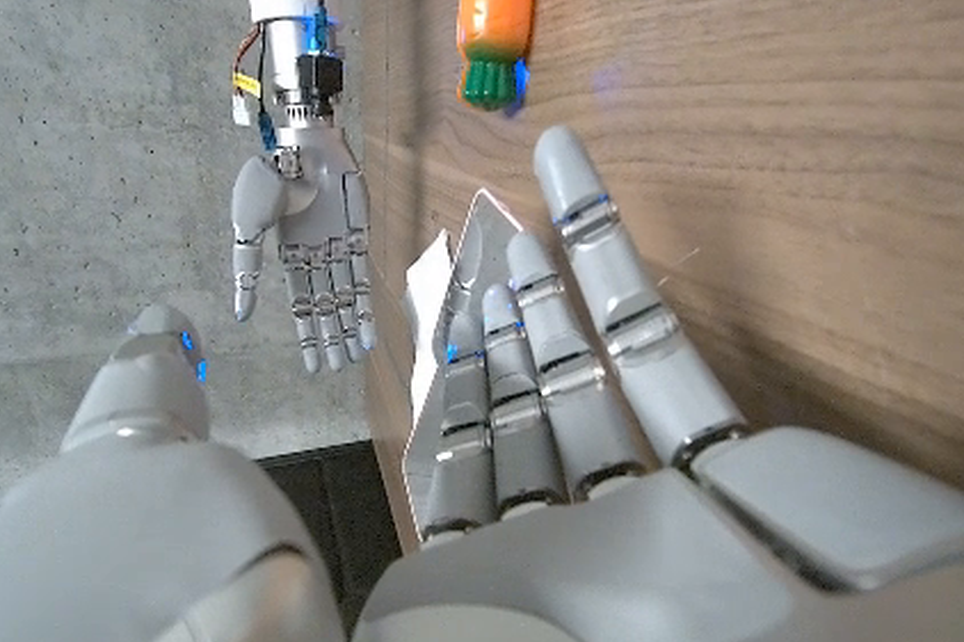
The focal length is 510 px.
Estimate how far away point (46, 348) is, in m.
0.866
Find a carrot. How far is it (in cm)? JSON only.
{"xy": [496, 7], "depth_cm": 26.4}
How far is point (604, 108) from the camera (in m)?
0.222
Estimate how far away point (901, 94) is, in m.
0.117
